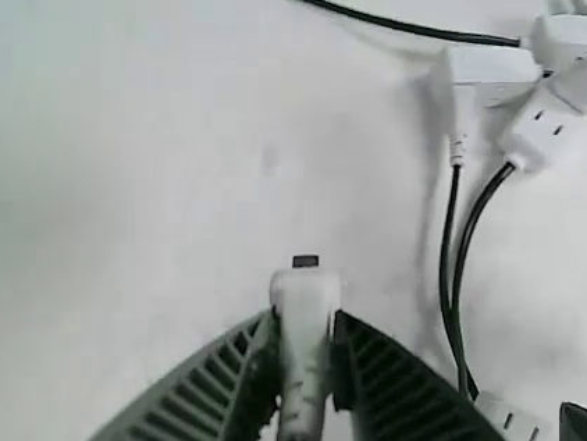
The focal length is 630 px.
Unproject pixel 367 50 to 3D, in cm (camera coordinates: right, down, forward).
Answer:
(3.9, -8.9, 32.7)

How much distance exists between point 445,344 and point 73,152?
0.197 meters

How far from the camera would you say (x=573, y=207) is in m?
0.297

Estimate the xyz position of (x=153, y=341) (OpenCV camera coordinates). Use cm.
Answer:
(-6.0, 5.2, 27.8)

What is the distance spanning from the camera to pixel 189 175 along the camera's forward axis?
0.993ft

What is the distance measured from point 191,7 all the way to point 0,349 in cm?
19.2

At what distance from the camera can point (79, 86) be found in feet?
1.051

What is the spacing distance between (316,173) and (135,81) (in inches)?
4.09

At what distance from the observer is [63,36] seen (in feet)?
1.083

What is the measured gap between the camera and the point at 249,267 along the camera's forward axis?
0.288 meters

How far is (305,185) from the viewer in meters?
0.301

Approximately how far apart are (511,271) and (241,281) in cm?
12.4

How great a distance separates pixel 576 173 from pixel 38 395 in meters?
0.266

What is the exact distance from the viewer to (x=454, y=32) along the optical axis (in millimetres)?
327

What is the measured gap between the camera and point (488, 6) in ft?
1.100

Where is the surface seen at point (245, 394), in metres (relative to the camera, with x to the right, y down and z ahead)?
(-0.008, 0.028, 0.103)

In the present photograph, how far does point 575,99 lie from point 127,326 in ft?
0.788

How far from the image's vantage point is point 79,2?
1.106 ft
